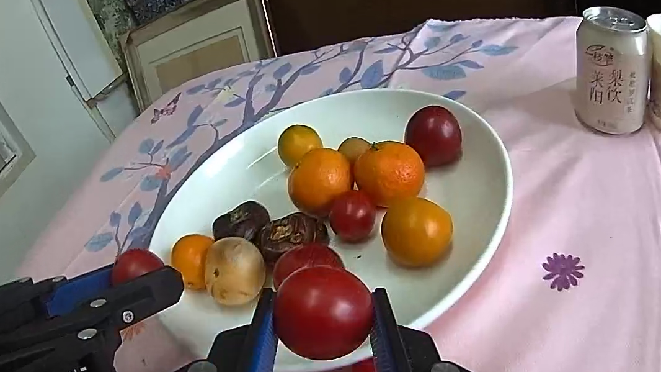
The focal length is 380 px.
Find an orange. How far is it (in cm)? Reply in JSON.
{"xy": [417, 226], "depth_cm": 19.4}
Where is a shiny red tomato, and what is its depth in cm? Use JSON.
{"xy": [323, 308], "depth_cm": 10.3}
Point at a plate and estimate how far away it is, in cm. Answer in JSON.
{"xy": [245, 168], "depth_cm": 33.3}
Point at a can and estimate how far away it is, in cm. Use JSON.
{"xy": [613, 39], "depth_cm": 19.1}
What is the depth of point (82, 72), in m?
1.156
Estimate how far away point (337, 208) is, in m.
0.232
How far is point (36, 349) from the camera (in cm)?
8.5
